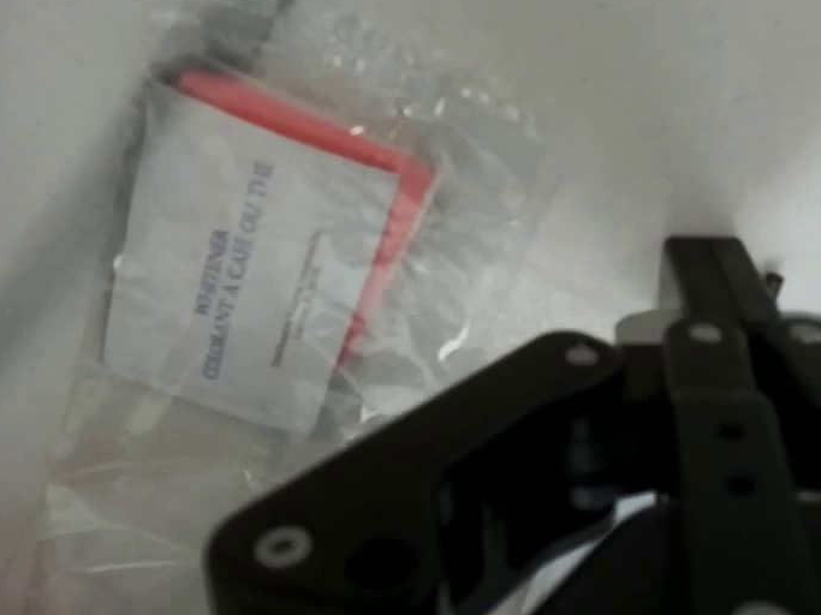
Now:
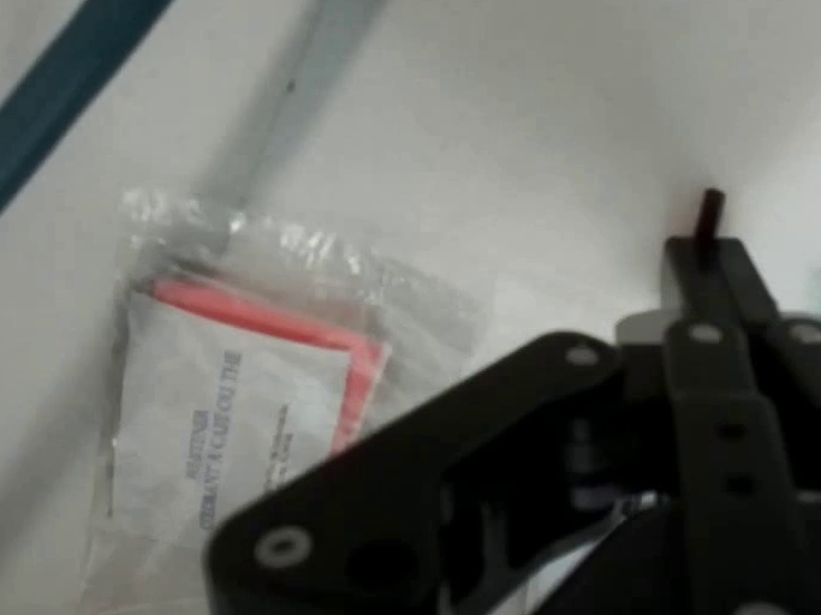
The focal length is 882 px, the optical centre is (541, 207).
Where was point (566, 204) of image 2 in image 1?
[660, 19]
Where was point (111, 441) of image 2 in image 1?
[112, 263]
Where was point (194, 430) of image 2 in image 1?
[210, 255]
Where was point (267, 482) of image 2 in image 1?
[286, 325]
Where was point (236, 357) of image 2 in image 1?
[266, 168]
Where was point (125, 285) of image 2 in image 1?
[146, 71]
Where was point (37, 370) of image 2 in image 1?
[33, 173]
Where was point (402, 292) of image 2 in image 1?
[463, 108]
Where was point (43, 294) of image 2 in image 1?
[49, 78]
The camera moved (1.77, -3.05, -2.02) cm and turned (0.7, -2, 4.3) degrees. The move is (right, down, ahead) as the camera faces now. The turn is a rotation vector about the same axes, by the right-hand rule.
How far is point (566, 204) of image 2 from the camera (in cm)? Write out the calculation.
Same point in image 1: (660, 19)
Lens distortion: small
Without the rotation = (660, 19) rotated by (-0.7, 2, -4.3) degrees = (677, 20)
Disparity in y = 20 - 204 = -184 px
Pixels from centre = 20 - 207 = -187 px
Depth = (focal length * move down - pixels from centre * move ahead) / disparity = (882 * (-3.05) - (-187) * (-2.02)) / (-184) = (-2690.1 - 377.74) / (-184) = -3067.84 / (-184) = 16.7 cm
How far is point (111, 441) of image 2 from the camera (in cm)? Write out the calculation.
Same point in image 1: (112, 263)
Lens distortion: small
Without the rotation = (112, 263) rotated by (-0.7, 2, -4.3) degrees = (155, 303)
Disparity in y = 303 - 441 = -138 px
Pixels from centre = 303 - 207 = 96 px
Depth = (focal length * move down - pixels from centre * move ahead) / disparity = (882 * (-3.05) - 96 * (-2.02)) / (-138) = (-2690.1 - (-193.92)) / (-138) = -2496.18 / (-138) = 18.1 cm
